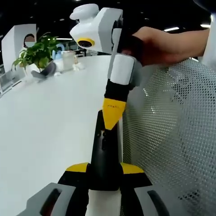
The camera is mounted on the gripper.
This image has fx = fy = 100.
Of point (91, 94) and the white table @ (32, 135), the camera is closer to the white table @ (32, 135).
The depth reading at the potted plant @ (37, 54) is 39.9 cm.
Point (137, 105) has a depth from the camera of 19.2 cm.
